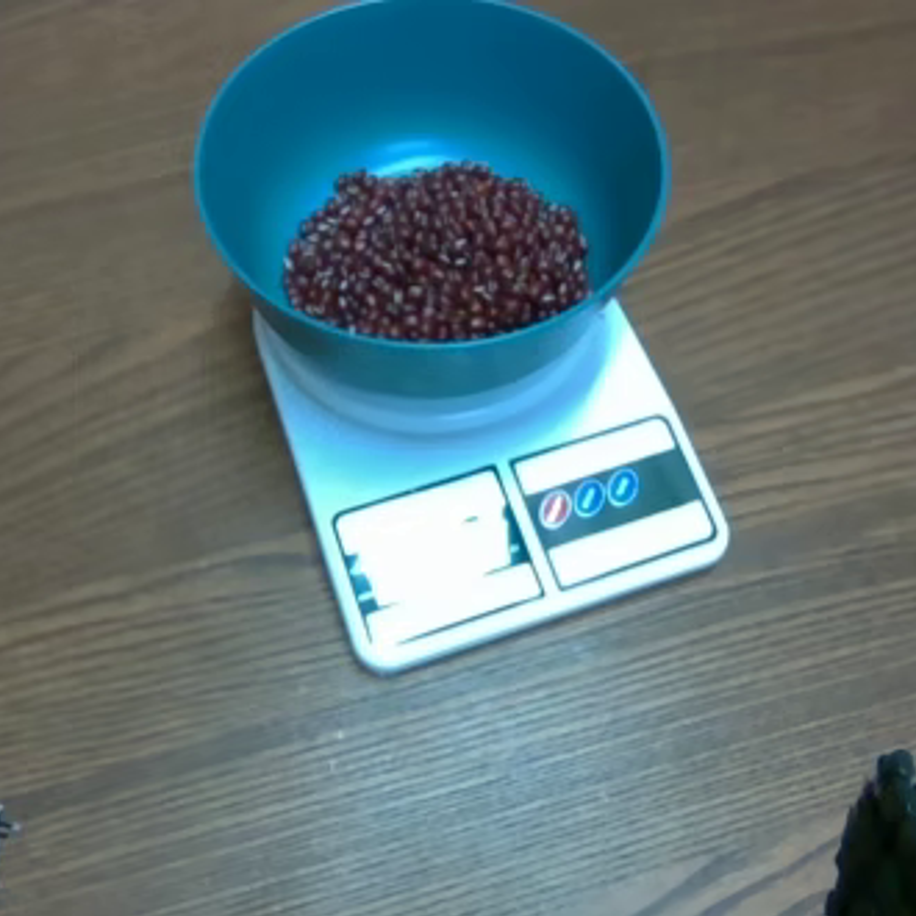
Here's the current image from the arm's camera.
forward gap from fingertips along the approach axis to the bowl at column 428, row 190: 0.333 m
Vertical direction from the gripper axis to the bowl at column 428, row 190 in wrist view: up
